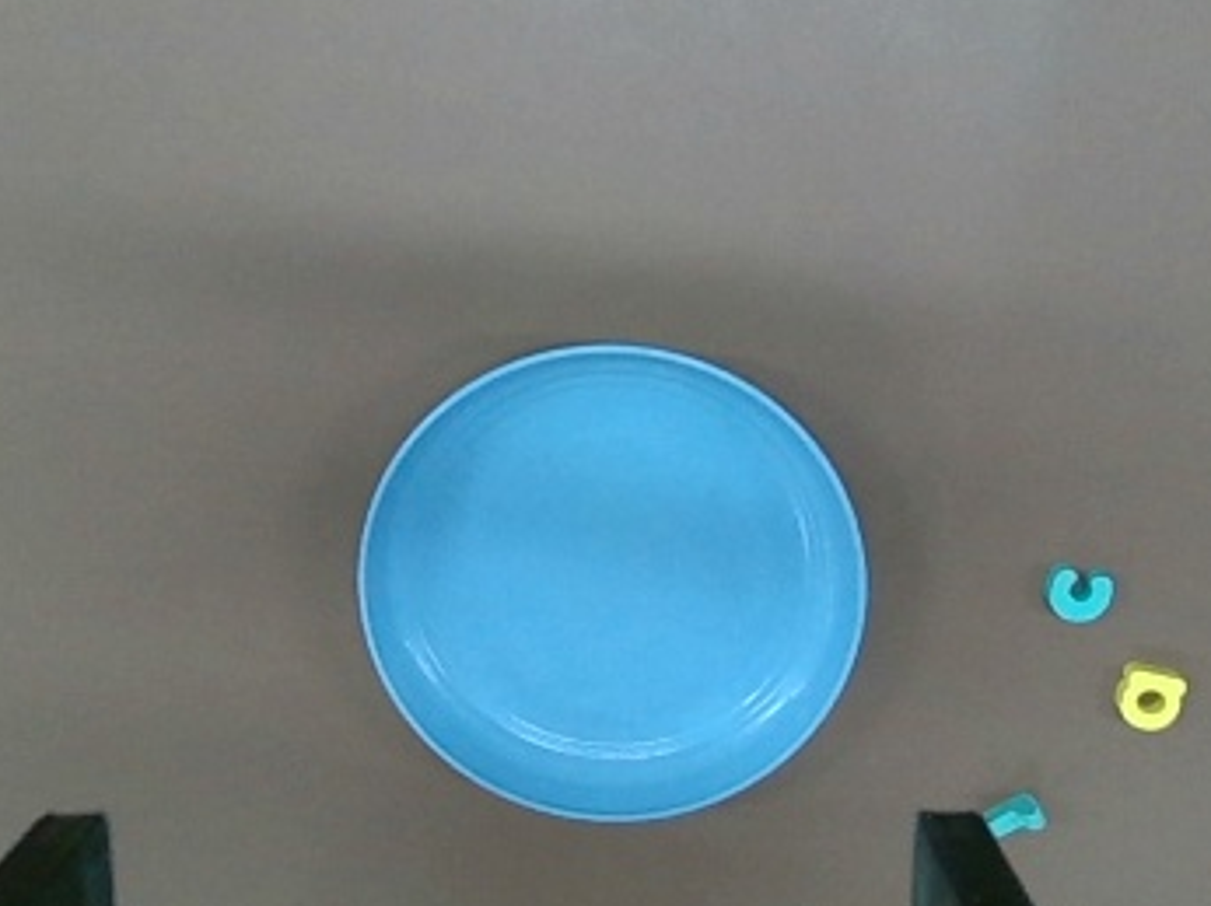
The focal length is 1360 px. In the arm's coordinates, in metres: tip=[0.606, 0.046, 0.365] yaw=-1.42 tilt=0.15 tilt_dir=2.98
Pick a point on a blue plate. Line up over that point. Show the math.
Blue plate: at (614, 578)
Going straight down, the gripper lands at: (619, 270)
Offset right in the image ≈ -0.004 m
Offset up in the image ≈ -0.125 m
Image right, in the arm's axes = (cos(yaw), sin(yaw)) = (cos(-1.42), sin(-1.42)) = (0.150, -0.989)
Image up, in the arm's axes = (-sin(yaw), cos(yaw)) = (0.989, 0.150)
Move = offset right × image right + offset up × image up = -0.004 × (0.150, -0.989) + (-0.125) × (0.989, 0.150) = (-0.124, -0.015) m
Target = tip + move = (0.606, 0.046) + (-0.124, -0.015) = (0.482, 0.031) m
Length of the move = √((-0.124)² + (-0.015)²) = 0.125 m
Already lined up (within 0.02 m)? 0.125 ≥ 0.02, so no
